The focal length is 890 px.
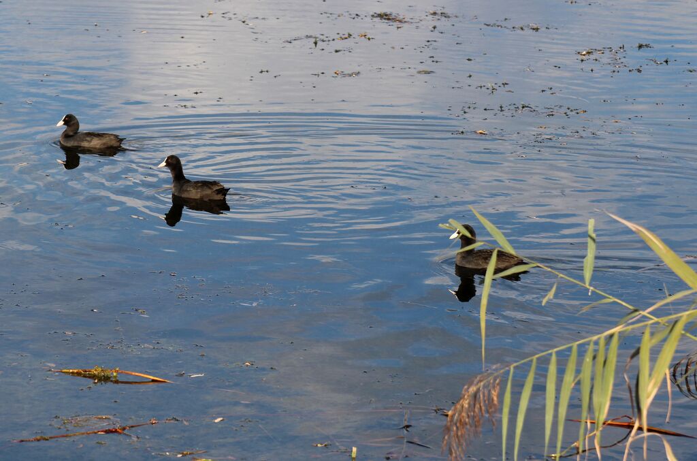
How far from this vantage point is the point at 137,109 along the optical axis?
765 inches

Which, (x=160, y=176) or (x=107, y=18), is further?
(x=107, y=18)

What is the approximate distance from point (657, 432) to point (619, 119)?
1262cm

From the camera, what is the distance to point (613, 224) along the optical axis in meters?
12.8

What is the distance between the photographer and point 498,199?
45.3 ft

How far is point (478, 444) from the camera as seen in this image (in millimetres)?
6984

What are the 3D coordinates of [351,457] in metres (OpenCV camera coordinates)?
(0.02, 1.72, 6.71)

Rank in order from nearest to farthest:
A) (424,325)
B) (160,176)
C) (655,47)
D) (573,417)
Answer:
(573,417), (424,325), (160,176), (655,47)

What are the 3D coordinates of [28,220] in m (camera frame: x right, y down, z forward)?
(-4.55, -0.14, 12.62)

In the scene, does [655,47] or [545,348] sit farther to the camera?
[655,47]

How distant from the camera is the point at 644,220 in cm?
1292

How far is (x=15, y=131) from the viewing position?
17578 mm

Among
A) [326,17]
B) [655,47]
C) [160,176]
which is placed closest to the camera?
[160,176]

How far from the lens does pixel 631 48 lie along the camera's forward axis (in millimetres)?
26453

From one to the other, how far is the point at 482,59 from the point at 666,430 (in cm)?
1852

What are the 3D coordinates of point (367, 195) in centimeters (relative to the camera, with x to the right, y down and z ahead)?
(30, -56, 1409)

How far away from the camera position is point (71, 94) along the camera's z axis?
20734 mm

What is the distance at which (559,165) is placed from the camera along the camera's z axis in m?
15.7

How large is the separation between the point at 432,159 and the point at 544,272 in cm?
518

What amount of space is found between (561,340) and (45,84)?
53.3 feet

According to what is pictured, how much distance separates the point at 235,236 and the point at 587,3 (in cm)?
2714

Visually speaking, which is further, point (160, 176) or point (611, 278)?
point (160, 176)

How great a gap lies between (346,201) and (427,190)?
1.38m
